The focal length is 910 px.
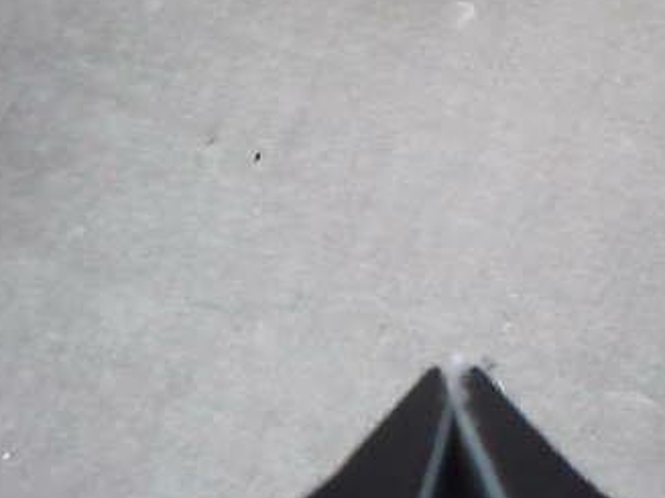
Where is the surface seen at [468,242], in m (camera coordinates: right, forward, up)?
(0.064, 0.430, 0.003)

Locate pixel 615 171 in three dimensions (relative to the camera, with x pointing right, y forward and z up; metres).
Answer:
(0.138, 0.435, 0.038)

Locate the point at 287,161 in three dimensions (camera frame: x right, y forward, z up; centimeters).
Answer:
(-2.1, 44.9, 4.2)

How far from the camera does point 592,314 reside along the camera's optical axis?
16.32 inches

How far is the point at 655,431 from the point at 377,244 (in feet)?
0.500

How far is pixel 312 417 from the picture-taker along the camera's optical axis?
411 mm

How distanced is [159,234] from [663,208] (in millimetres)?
240

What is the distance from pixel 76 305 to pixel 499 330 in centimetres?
19.1

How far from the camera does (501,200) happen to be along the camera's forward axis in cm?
43.5

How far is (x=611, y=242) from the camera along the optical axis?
1.391ft

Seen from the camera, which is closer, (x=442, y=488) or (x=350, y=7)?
(x=442, y=488)

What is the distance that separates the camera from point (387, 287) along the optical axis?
16.78 inches

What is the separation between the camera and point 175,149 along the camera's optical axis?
1.492 ft

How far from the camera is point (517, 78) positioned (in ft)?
1.489

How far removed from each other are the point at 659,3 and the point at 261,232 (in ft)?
0.785

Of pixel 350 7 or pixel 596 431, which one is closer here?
pixel 596 431

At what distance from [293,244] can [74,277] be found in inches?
3.90

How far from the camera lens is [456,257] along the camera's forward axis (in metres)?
0.428

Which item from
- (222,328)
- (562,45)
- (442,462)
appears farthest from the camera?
(562,45)

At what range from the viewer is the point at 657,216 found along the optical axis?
0.426 metres

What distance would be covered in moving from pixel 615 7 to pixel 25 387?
13.30 inches

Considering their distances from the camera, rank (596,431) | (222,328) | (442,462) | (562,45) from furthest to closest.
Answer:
(562,45)
(222,328)
(596,431)
(442,462)

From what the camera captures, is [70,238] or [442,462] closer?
[442,462]
